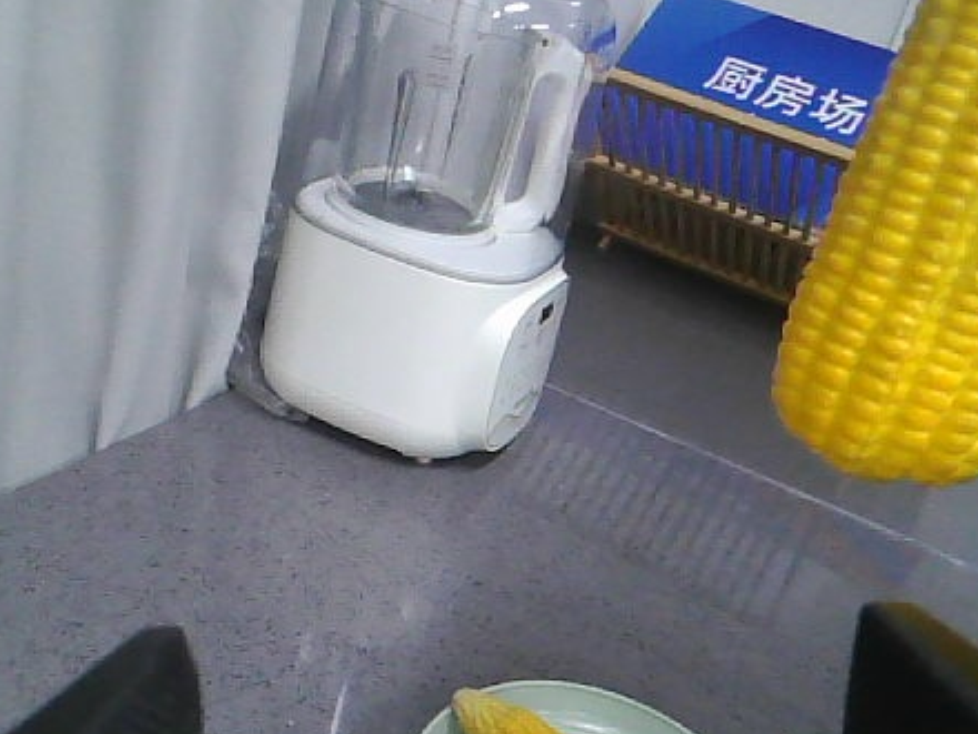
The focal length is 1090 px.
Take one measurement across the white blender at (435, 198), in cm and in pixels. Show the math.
True size ≈ 21.2 cm
Edges: (308, 170), (566, 227)
Apparent size = √((566 - 308)² + (227 - 170)²) = 264 px
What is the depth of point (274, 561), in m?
0.705
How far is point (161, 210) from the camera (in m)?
0.709
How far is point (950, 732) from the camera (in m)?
0.095
